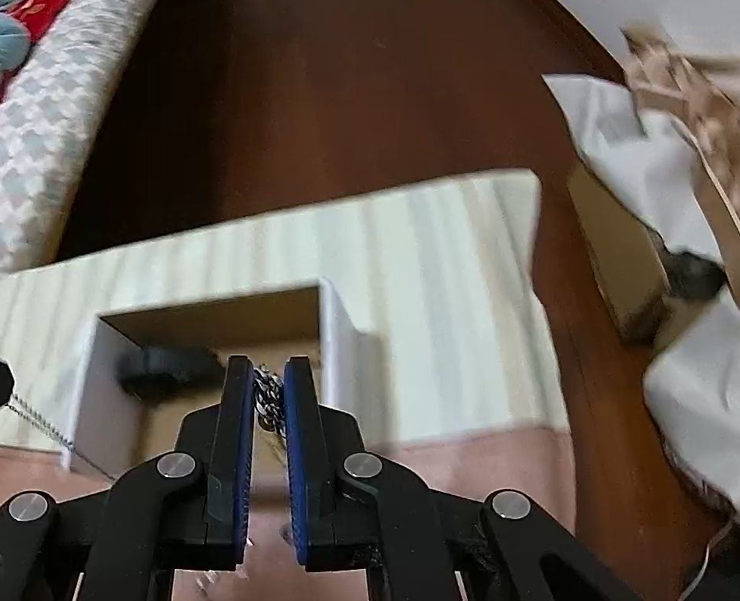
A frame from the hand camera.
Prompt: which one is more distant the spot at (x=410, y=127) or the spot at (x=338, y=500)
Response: spot at (x=410, y=127)

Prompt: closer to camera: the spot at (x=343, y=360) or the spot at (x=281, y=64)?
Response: spot at (x=343, y=360)

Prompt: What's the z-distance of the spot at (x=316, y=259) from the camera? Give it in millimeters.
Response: 374

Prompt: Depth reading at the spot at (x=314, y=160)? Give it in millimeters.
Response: 1035

